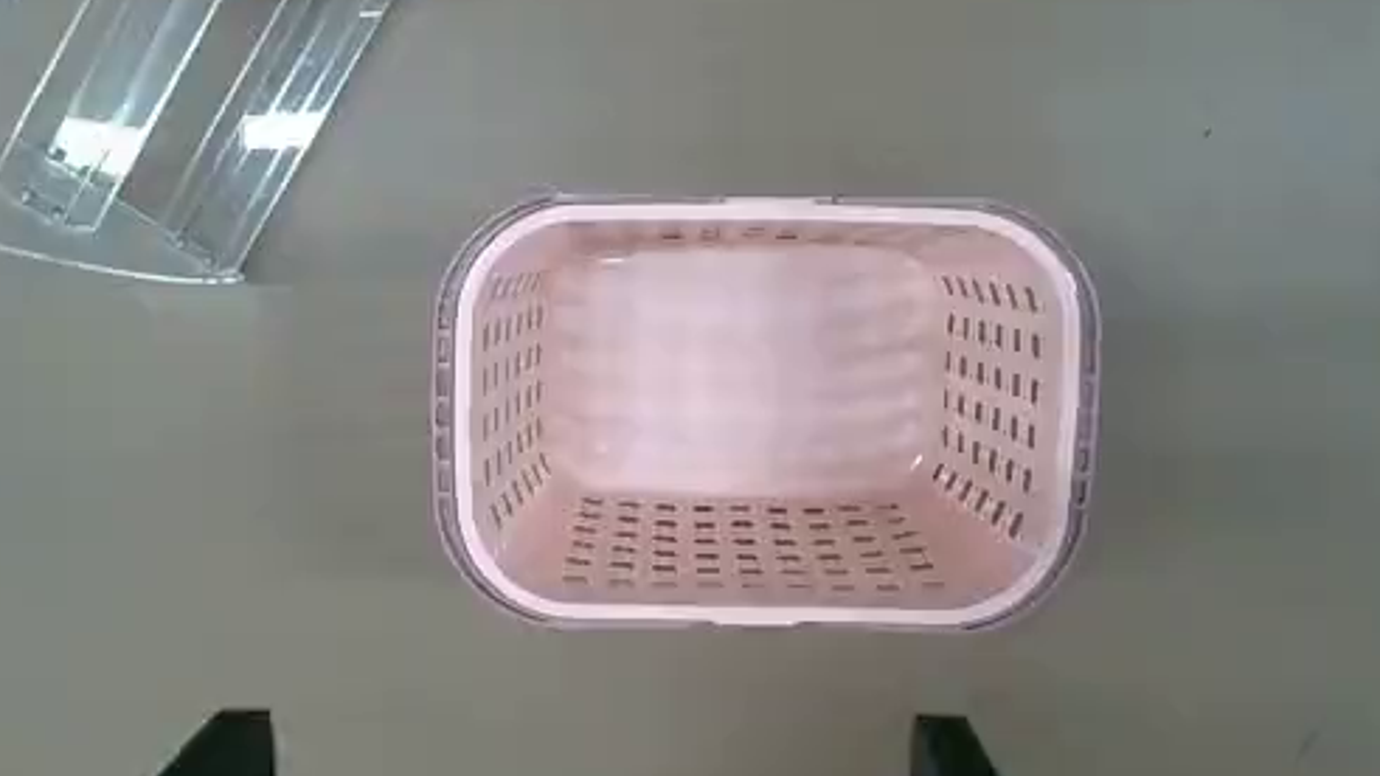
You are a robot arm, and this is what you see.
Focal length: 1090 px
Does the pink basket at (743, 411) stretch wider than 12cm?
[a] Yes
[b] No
a
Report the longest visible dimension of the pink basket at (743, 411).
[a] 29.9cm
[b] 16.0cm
a
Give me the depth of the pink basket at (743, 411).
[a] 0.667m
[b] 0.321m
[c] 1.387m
a
